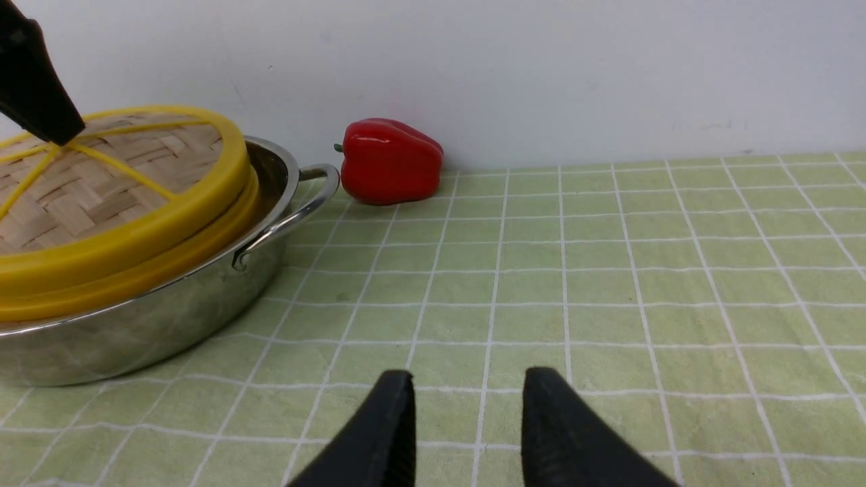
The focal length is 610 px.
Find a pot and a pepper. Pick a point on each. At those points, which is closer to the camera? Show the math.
Pot: at (169, 318), depth ≈ 31.5 cm
Pepper: at (390, 163), depth ≈ 45.6 cm
Depths: 31.5 < 45.6
Closer: pot
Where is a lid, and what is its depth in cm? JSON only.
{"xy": [101, 189], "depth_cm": 33.7}
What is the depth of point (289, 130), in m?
0.526
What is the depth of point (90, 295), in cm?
28.9
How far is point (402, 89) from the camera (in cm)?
49.0
